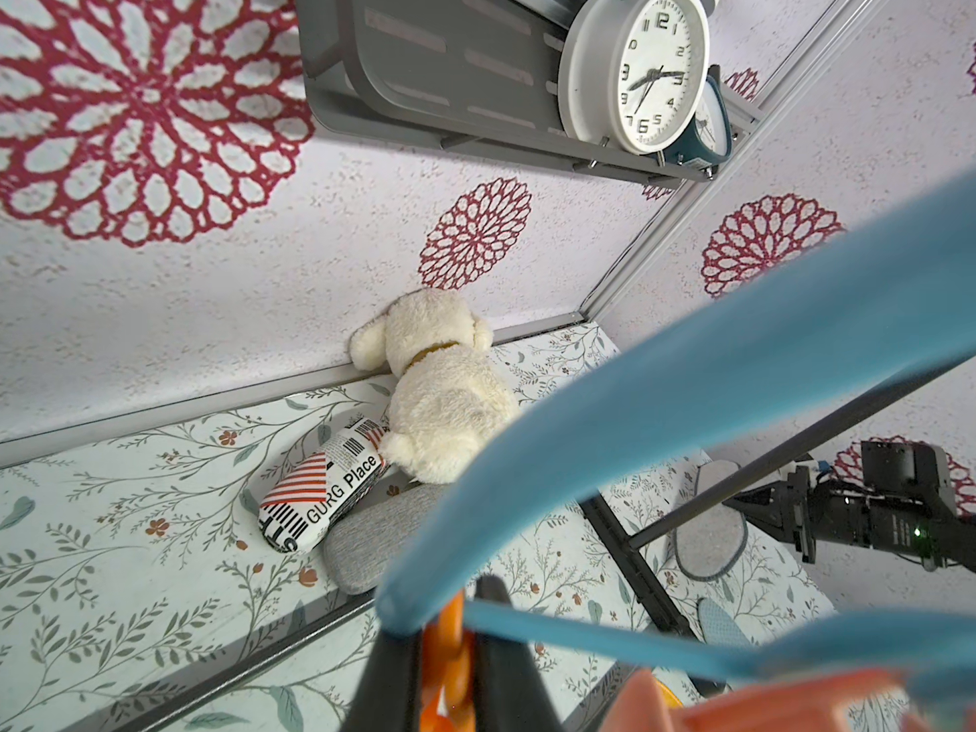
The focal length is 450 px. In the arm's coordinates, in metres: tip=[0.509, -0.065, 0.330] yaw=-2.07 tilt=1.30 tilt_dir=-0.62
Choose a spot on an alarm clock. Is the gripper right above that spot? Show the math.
Alarm clock: pixel (635, 53)
Going straight down, the gripper lands at: (459, 600)
Error right in the image ≈ 0.110 m
Error up in the image ≈ 0.344 m
Image right, in the arm's axes = (cos(yaw), sin(yaw)) = (cos(-2.07), sin(-2.07)) = (-0.479, -0.878)
Image up, in the arm's axes = (-sin(yaw), cos(yaw)) = (0.878, -0.479)
Move = error right × image right + error up × image up = 0.110 × (-0.479, -0.878) + 0.344 × (0.878, -0.479) = (0.249, -0.261) m
Goal = tip + move = (0.509, -0.065) + (0.249, -0.261) = (0.758, -0.326) m
Distance to move = √(0.249² + (-0.261)²) = 0.361 m
Lined up (within 0.02 m)? 0.361 ≥ 0.02, so no
